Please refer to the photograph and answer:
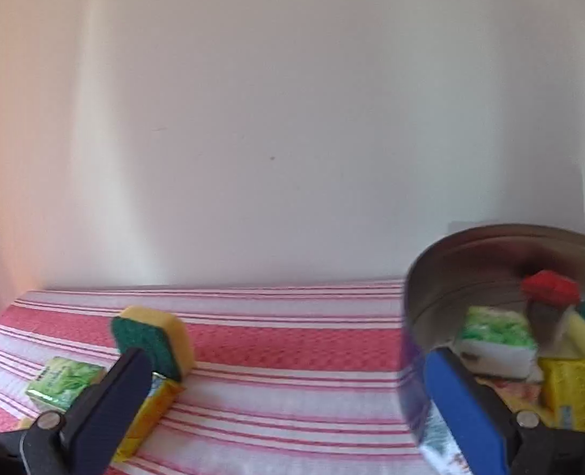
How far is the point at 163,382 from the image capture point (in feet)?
0.668

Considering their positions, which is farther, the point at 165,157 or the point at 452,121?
the point at 165,157

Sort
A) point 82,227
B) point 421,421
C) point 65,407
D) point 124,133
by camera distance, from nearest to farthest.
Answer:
point 421,421 → point 65,407 → point 124,133 → point 82,227

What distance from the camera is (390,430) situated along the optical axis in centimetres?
17.0

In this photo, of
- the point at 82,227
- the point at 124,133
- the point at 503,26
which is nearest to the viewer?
the point at 503,26

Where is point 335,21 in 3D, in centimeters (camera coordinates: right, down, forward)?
(4.0, -19.7, 24.9)

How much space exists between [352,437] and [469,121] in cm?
28.1

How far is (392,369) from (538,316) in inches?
5.87

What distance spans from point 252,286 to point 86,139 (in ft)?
0.896

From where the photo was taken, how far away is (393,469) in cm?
14.3

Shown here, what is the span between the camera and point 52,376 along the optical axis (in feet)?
0.653

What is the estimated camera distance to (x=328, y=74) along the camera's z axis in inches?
10.68

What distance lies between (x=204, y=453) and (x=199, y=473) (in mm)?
15

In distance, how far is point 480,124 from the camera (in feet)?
0.861

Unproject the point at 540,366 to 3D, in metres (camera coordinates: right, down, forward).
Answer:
(0.165, 0.082, 0.158)

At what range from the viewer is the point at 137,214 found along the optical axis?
1.176ft

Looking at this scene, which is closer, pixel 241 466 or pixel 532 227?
pixel 241 466

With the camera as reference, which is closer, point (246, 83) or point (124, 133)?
point (246, 83)

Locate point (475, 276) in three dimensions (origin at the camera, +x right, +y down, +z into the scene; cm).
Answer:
(16.2, 3.3, 25.7)

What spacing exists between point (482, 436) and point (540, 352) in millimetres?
202

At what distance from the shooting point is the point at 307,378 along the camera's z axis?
0.733 ft

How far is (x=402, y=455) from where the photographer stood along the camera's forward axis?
5.94 inches

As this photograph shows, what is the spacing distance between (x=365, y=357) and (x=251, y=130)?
0.228 meters
